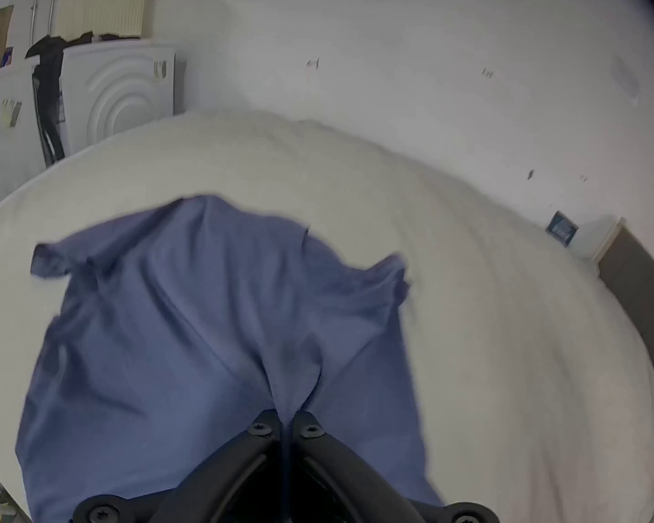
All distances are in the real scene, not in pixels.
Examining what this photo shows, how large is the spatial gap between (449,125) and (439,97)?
0.381 feet

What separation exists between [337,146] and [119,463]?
77.9 cm

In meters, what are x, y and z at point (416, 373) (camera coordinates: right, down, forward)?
(0.083, 0.097, 0.209)

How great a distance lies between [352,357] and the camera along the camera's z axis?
0.195m

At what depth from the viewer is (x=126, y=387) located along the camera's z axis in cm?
12.8

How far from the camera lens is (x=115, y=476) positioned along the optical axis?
81 mm

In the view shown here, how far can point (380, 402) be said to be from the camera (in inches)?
6.83

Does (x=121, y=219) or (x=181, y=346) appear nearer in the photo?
(x=181, y=346)

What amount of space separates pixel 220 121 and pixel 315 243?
2.162 ft

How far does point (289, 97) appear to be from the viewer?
3.111 ft

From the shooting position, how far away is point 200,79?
3.097 ft

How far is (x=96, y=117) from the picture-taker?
21.64 inches

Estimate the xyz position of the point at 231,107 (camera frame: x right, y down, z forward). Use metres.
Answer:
(-0.404, -0.720, 1.008)

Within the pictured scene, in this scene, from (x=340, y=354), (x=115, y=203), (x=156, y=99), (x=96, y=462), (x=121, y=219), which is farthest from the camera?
(x=156, y=99)

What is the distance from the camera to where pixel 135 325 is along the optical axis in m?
0.161

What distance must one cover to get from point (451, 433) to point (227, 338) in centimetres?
20.2

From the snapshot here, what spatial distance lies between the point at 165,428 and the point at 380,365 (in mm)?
169

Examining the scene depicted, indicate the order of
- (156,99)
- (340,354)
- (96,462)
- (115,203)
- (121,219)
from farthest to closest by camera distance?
(156,99), (115,203), (121,219), (340,354), (96,462)

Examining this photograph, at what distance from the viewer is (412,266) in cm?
32.6

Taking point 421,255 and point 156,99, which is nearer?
point 421,255

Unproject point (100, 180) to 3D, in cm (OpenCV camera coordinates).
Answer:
(-38.3, -16.1, 32.5)

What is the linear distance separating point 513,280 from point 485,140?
2.454 feet

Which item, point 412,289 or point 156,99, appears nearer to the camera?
point 412,289
